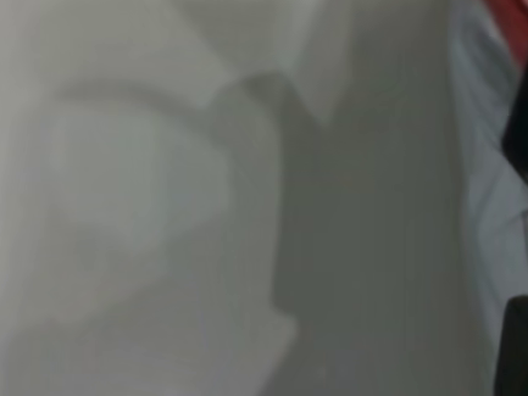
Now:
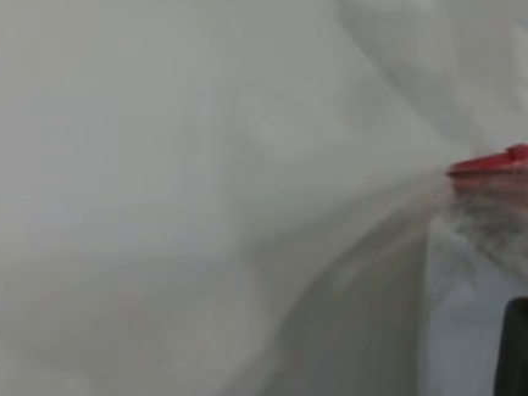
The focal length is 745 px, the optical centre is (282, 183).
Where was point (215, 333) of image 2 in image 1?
[101, 189]
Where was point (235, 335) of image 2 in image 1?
[131, 184]
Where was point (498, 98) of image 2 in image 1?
out of view
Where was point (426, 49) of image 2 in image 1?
out of view
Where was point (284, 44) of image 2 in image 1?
out of view
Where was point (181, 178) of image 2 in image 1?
out of view
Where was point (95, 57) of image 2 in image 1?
out of view
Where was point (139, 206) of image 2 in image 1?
out of view
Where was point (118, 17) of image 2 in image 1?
out of view
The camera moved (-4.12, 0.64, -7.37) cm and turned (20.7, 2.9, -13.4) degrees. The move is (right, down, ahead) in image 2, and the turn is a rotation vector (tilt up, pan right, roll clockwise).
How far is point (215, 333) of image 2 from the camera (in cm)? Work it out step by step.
Same point in image 1: (101, 189)
Lens distortion: small
With the camera's turn undone = (101, 189) rotated by (-20.7, -2.9, 13.4) degrees = (19, 419)
Parallax in x = 19 − 215 = -196 px
Pixels from centre = 19 − 282 = -263 px
Depth = (focal length × move right − pixels from centre × move ahead) / parallax = (745 × (-4.12) − (-263) × (-7.37)) / (-196) = (-3069.4 − 1938.31) / (-196) = -5007.71 / (-196) = 25.5 cm
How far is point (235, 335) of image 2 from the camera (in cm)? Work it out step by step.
Same point in image 1: (131, 184)
Lens distortion: small
With the camera's turn undone = (131, 184) rotated by (-20.7, -2.9, 13.4) degrees = (52, 421)
Parallax in x = 52 − 235 = -183 px
Pixels from centre = 52 − 282 = -230 px
Depth = (focal length × move right − pixels from centre × move ahead) / parallax = (745 × (-4.12) − (-230) × (-7.37)) / (-183) = (-3069.4 − 1695.1) / (-183) = -4764.5 / (-183) = 26.0 cm
